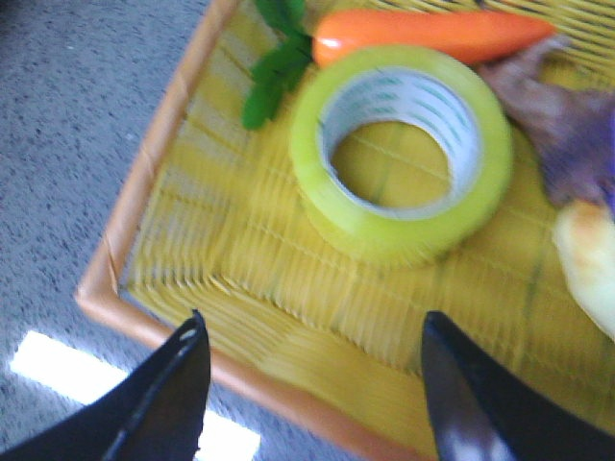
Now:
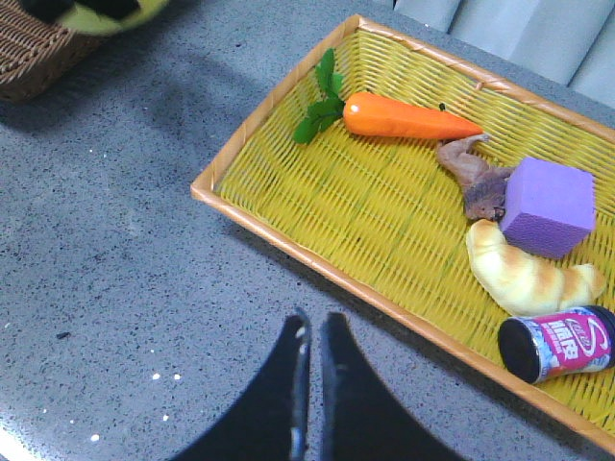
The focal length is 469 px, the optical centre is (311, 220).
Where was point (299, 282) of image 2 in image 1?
hidden
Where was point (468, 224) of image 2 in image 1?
[555, 209]
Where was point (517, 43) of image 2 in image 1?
out of view
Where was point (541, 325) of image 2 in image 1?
out of view
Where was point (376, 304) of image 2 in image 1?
out of view
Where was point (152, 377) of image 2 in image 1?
out of view
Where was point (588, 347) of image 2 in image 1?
out of view
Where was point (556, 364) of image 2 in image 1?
out of view
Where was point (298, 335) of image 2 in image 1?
on the gripper
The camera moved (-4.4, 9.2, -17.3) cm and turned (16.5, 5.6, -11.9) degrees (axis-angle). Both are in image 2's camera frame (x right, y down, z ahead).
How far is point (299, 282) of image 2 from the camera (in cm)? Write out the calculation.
In image 1: hidden, so can't triangulate
Depth: about 39.9 cm
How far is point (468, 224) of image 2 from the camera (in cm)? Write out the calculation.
In image 1: (555, 209)
Lens distortion: small
Corrected for the turn = (555, 209) rotated by (-16.5, -5.6, 11.9) degrees = (493, 391)
Disparity in y = 391 - 224 = 167 px
Pixels from centre = 391 - 220 = 171 px
Depth = (focal length * move down - pixels from centre * move ahead) / disparity = (469 * 9.2 - 171 * (-17.3)) / 167 = (4314.8 - (-2958.3)) / 167 = 7273.1 / 167 = 43.6 cm
